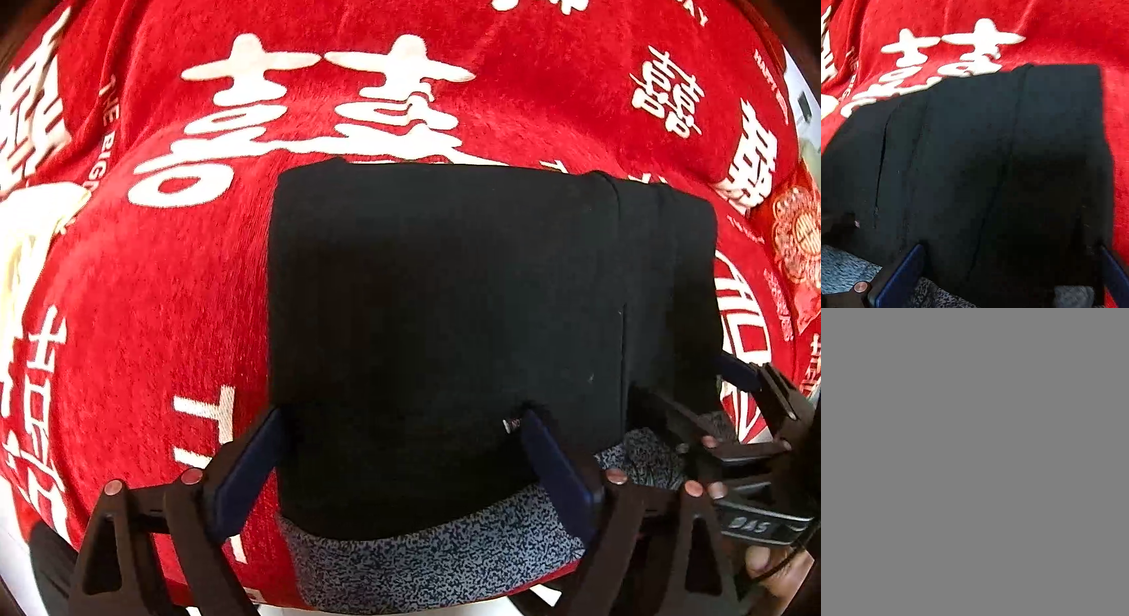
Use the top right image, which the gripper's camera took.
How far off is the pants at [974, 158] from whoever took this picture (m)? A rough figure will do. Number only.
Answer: 0.12
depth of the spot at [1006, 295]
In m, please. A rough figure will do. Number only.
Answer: 0.09
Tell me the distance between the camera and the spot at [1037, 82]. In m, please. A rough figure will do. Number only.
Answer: 0.12
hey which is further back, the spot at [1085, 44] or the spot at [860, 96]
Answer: spot at [860, 96]
